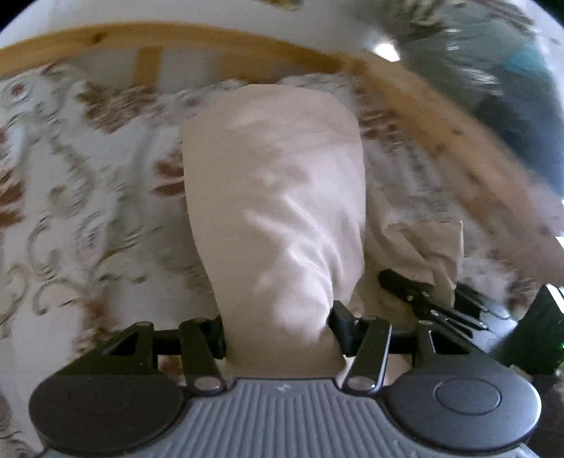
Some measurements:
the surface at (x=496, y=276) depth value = 32.3 centimeters
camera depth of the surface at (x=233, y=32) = 39.0 centimeters
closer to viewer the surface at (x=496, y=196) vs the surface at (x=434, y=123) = The surface at (x=496, y=196)
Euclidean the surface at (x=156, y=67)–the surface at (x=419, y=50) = 55.2 centimeters
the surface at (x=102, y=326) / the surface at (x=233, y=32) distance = 54.2 centimeters
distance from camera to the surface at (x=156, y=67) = 36.7 centimeters
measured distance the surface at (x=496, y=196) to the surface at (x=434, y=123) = 21.6 centimeters
